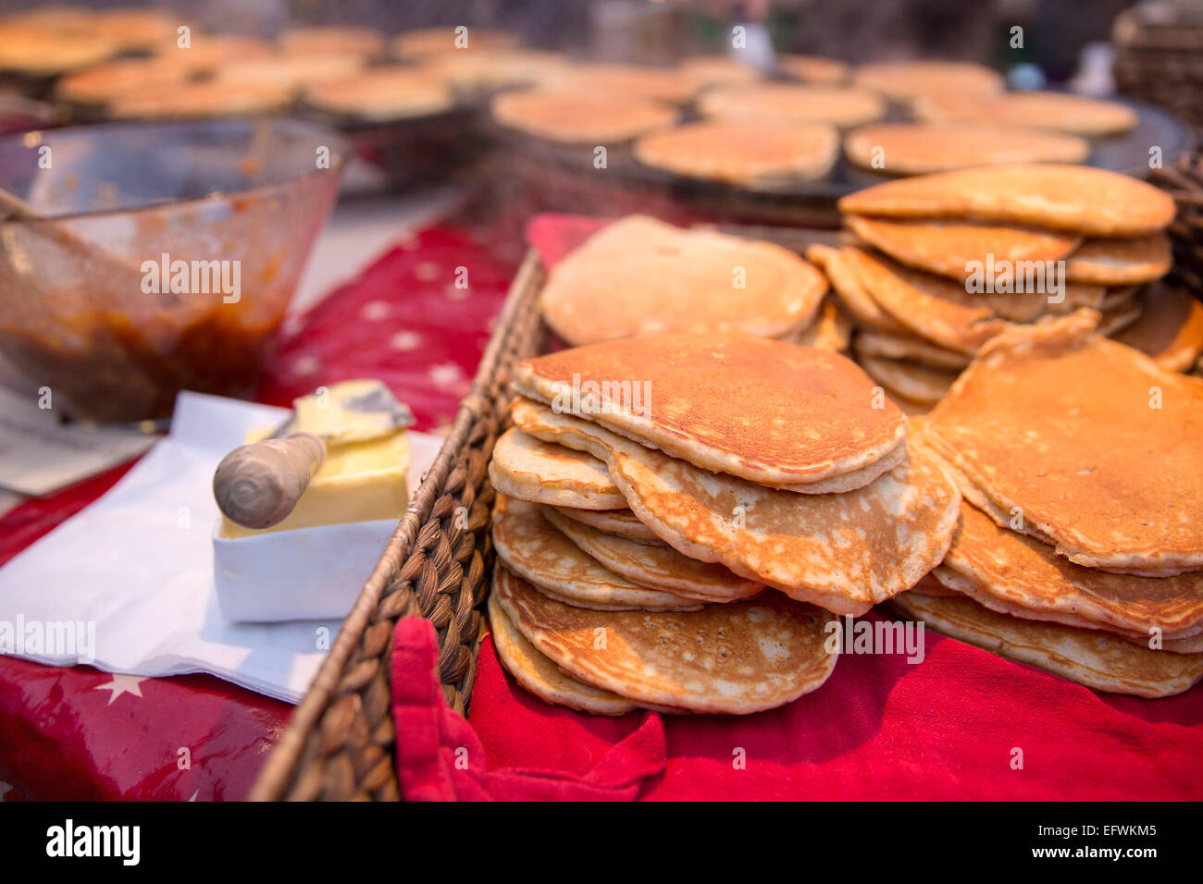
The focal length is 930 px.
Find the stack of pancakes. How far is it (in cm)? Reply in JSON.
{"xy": [699, 521], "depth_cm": 29.0}
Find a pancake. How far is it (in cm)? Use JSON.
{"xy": [777, 522], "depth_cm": 29.9}
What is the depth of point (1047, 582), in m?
0.314
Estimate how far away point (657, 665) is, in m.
0.300
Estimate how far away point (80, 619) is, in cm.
34.5
